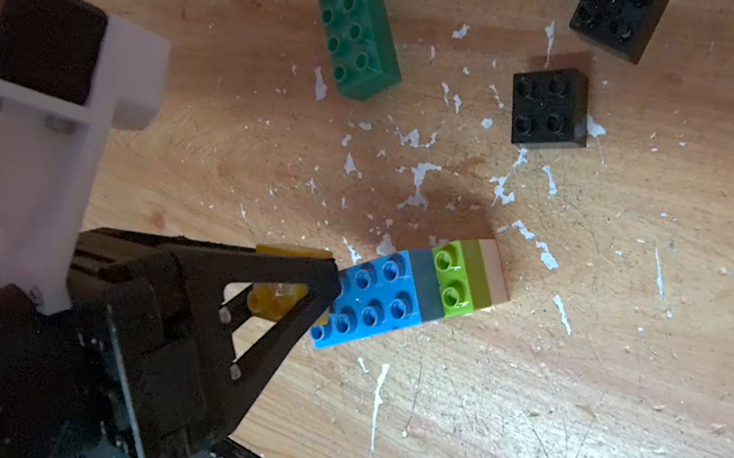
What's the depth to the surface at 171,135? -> 18.2 inches.
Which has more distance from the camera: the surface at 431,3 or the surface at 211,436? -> The surface at 431,3.
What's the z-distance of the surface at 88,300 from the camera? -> 8.3 inches.
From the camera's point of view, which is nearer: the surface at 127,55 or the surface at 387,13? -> The surface at 127,55.
